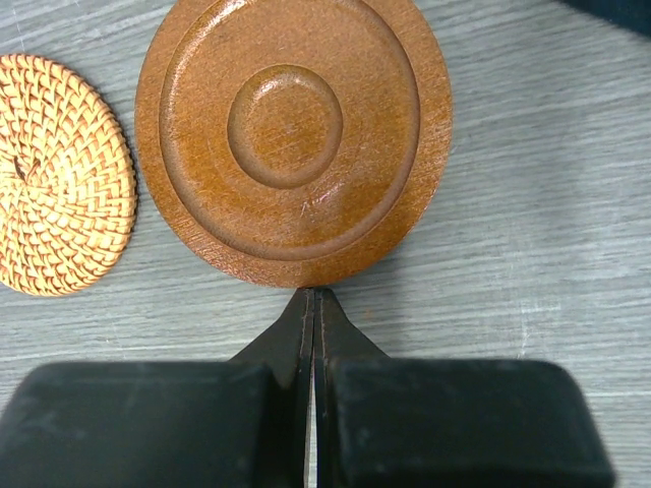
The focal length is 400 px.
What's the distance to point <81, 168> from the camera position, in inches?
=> 6.2 inches
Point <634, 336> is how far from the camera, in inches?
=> 5.1 inches
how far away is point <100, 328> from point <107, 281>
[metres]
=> 0.023 metres
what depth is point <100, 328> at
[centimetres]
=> 17.6 centimetres
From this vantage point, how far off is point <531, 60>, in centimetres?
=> 12.2 centimetres
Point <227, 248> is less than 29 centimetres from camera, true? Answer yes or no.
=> yes
